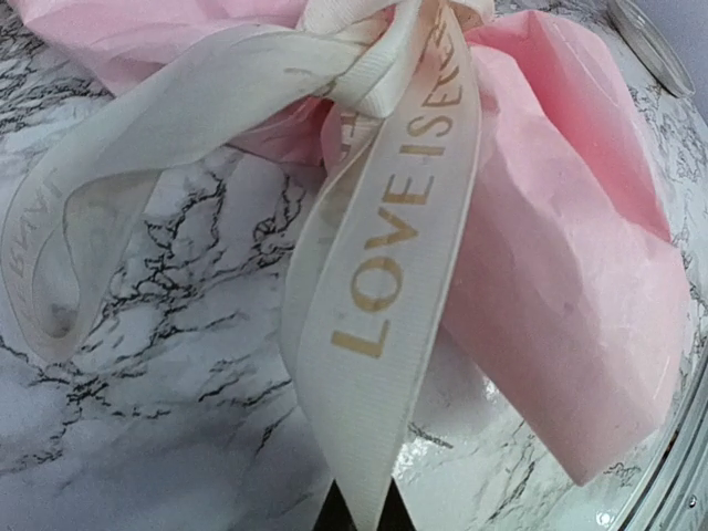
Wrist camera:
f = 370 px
point (440, 156) depth: 6.7 centimetres
point (55, 137)–the ribbon at (387, 278) distance: 13.6 centimetres
the ribbon at (387, 278) depth value: 6.4 centimetres
depth order point (55, 137) vs point (367, 56) - farther: Point (55, 137)
3D dist point (195, 178) to point (440, 156): 8.9 centimetres
point (215, 291) depth from viewpoint: 11.0 centimetres
